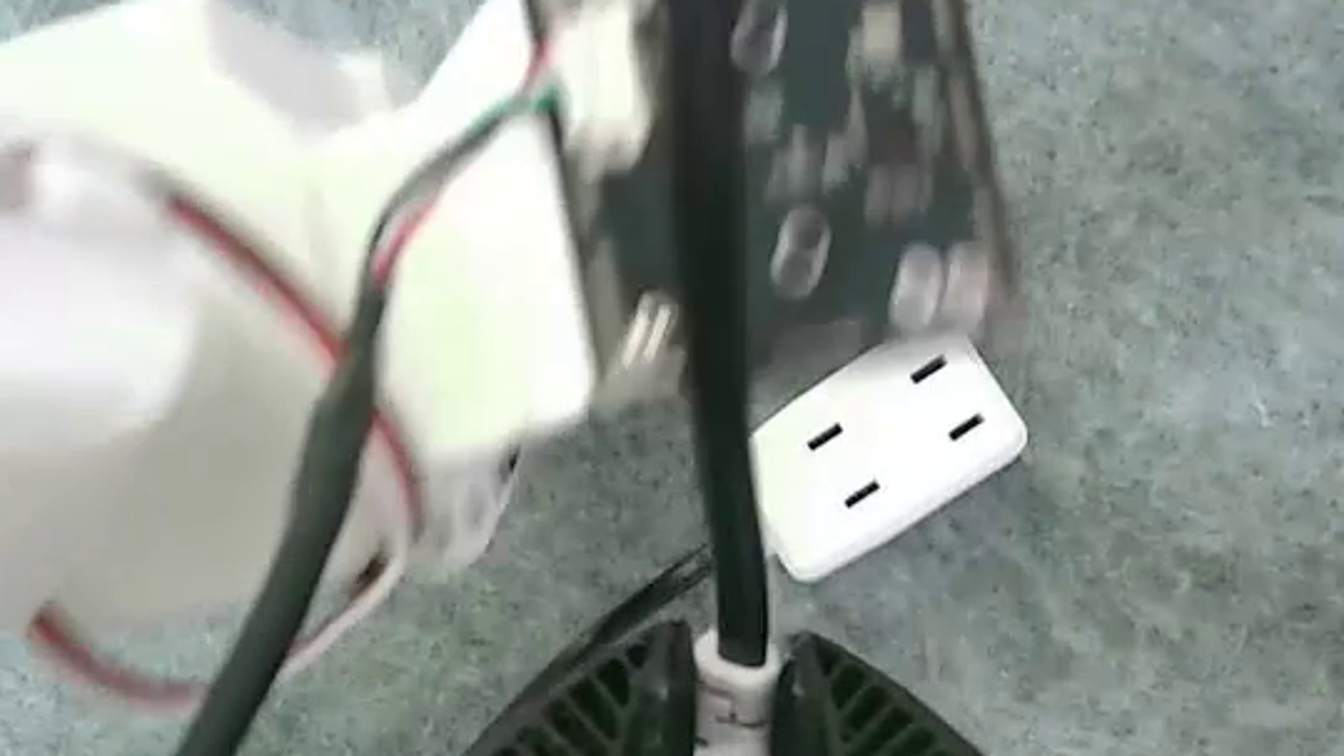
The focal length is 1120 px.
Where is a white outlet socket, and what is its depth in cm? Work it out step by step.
Location: (886, 455)
Edge pixels: (828, 377), (919, 520)
Size in pixels = √((919 - 828)² + (520 - 377)²) = 169 px
Real size ≈ 3.0 cm
Depth = focal length · real size / size in pixels = 1120 · 3.0 / 169 = 19.9 cm
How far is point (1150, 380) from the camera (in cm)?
21.4
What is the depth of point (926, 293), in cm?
9.8
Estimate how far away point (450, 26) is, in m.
0.227
